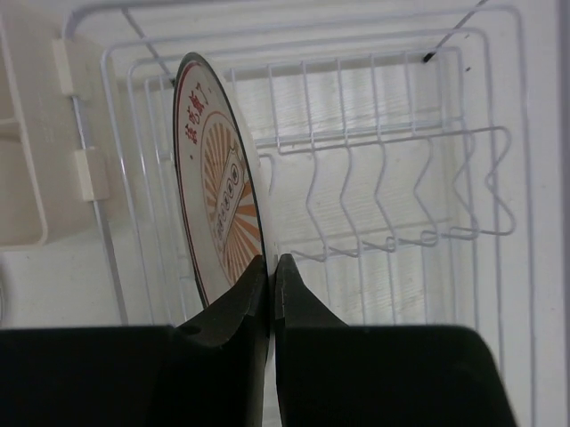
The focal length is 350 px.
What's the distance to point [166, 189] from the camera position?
Depth: 31.6 centimeters.
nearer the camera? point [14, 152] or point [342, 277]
That would be point [14, 152].
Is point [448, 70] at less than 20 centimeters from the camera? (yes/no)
No.
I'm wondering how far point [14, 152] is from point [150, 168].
About 12.5 centimeters apart.
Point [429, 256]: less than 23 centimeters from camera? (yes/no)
No.
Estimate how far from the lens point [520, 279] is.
Looks like 35.6 centimeters.
